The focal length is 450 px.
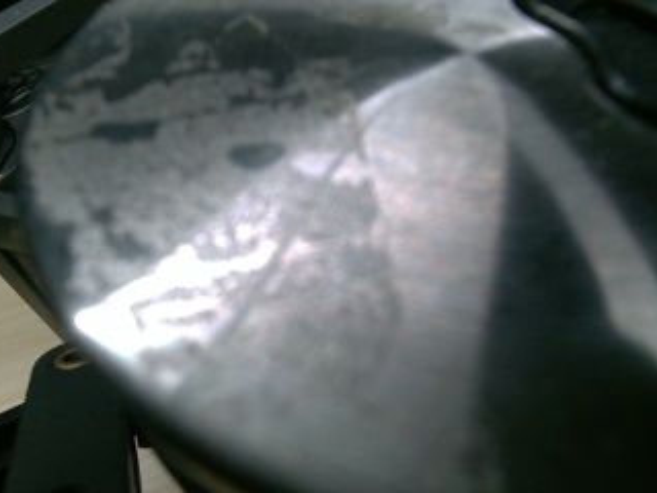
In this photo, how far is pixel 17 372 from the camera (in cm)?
24.7

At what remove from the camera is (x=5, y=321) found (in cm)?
27.0

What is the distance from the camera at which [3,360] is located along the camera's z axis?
0.826 ft

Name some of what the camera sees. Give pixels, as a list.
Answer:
- metal-lidded jar (380,255)

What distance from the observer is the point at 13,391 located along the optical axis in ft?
0.786
